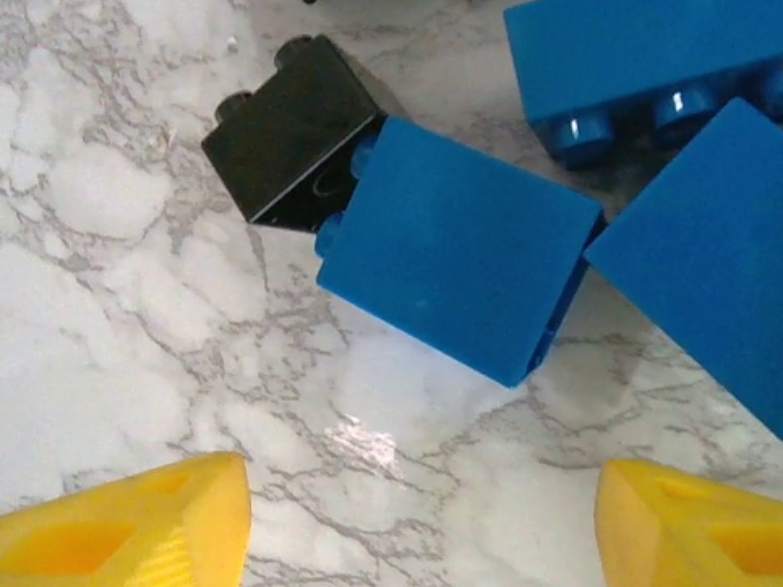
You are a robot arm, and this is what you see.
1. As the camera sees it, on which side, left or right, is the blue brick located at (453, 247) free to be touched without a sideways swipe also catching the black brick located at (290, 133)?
Right.
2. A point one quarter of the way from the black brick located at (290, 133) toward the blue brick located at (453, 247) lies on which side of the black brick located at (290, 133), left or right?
Right.
